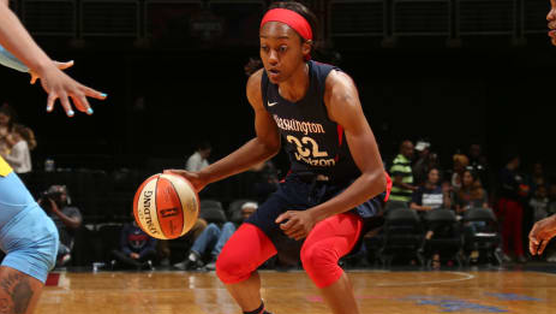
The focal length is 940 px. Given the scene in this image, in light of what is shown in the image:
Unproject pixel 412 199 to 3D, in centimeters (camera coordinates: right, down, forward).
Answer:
(205, 64, 1430)

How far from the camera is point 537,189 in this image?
628 inches

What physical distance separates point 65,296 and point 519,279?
17.9 feet

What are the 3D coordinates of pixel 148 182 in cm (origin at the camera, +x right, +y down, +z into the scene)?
(-63, 12, 460)

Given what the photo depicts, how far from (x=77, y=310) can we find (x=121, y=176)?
671cm

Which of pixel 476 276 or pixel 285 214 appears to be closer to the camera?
pixel 285 214

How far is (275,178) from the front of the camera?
13.8 meters

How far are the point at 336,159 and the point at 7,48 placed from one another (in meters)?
2.00

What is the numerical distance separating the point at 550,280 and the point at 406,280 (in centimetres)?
171

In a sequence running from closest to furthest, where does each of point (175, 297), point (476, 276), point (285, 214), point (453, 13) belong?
point (285, 214), point (175, 297), point (476, 276), point (453, 13)

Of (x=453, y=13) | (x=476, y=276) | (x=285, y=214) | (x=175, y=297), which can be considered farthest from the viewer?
(x=453, y=13)

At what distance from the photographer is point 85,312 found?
25.0ft

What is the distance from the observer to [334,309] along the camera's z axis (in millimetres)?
4204

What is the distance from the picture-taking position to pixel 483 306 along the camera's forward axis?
8.14 m

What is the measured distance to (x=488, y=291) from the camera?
9.57 meters

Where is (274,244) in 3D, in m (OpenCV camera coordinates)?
(-0.02, 0.42, 4.49)

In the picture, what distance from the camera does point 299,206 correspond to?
4505 millimetres

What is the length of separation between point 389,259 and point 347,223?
32.0ft

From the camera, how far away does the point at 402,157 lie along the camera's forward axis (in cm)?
1432

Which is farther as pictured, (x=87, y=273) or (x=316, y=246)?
(x=87, y=273)

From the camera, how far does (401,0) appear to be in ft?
63.0

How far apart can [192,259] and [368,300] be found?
459 cm
